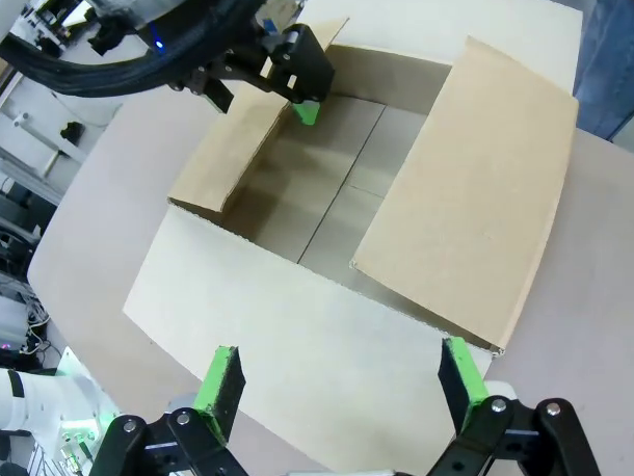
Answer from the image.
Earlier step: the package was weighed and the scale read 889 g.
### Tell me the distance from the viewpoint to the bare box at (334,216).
422mm

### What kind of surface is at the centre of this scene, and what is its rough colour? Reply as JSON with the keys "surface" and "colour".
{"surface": "table", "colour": "pale pinkish grey"}

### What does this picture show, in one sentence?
An open, empty cardboard box sits on a table, with black gripper fingers with green on them at the bottom of the view and another robot arm reaching in from the top.

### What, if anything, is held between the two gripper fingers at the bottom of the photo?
Nothing

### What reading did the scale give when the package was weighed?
889 g

